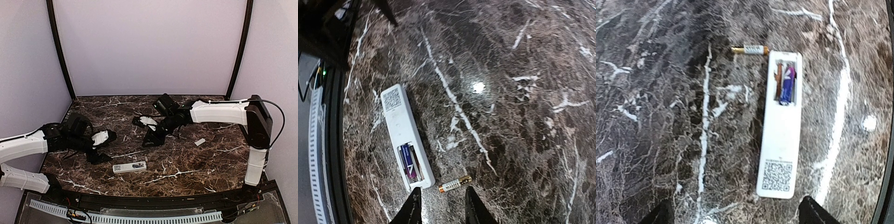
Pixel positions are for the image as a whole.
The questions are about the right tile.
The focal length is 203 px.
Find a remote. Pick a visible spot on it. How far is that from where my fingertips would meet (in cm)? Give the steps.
Where the fingertips would meet: pixel (737, 209), depth: about 9.2 cm
Remote: pixel (781, 137), depth: about 18.3 cm
Ahead = object depth - fingertip depth = 18.3 - 9.2 = 9.1 cm
Right of the fingertips: about 4.2 cm
Down from the fingertips: about -2.1 cm
Distance = sqrt(ahead^2 + right^2 + down^2) = sqrt(9.1^2 + 4.2^2 + (-2.1)^2) = 10.2 cm
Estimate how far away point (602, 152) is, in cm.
22.3
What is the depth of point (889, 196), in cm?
16.4
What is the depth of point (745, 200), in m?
0.189
